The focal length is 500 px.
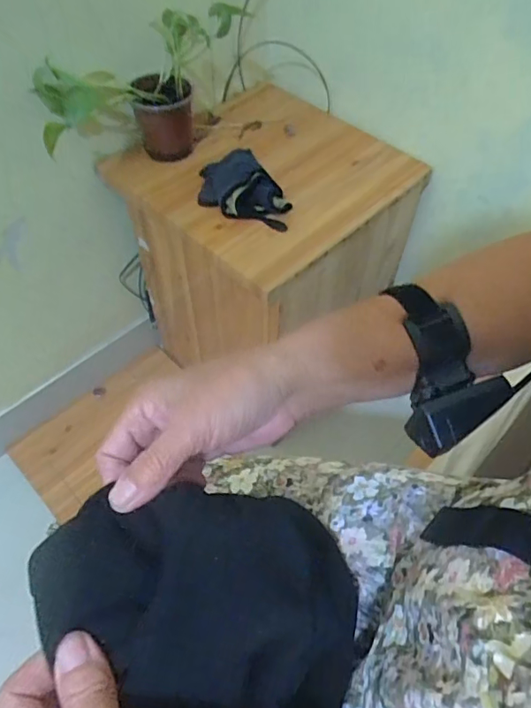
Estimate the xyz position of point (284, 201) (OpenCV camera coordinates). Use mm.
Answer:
(30, -232, 765)

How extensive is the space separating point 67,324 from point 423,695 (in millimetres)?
925

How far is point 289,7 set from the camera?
0.825 metres

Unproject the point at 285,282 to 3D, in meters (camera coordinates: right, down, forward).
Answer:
(0.028, -0.099, 0.697)

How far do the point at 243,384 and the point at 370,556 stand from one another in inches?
9.09

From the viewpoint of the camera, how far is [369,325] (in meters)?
0.311

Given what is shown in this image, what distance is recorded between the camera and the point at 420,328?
313 millimetres

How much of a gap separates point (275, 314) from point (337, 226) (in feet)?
0.560

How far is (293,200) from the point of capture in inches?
30.26

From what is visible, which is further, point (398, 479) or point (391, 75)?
point (391, 75)

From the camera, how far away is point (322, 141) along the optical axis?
34.16 inches

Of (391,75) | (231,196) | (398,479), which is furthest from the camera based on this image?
(391,75)

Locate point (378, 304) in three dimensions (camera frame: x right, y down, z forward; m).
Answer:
(0.073, -0.032, 0.324)

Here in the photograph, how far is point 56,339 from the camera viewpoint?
1.018m

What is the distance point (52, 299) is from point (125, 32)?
1.527 feet

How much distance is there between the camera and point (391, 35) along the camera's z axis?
30.72 inches

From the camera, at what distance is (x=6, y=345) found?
3.069ft

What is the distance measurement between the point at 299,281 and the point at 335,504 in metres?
0.355

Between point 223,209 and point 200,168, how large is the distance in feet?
0.431

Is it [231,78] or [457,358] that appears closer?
[457,358]

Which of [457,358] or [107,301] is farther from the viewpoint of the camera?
[107,301]

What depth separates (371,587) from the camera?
42.9cm

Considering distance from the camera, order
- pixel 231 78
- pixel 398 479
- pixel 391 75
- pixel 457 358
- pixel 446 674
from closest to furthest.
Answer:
pixel 446 674 < pixel 457 358 < pixel 398 479 < pixel 391 75 < pixel 231 78
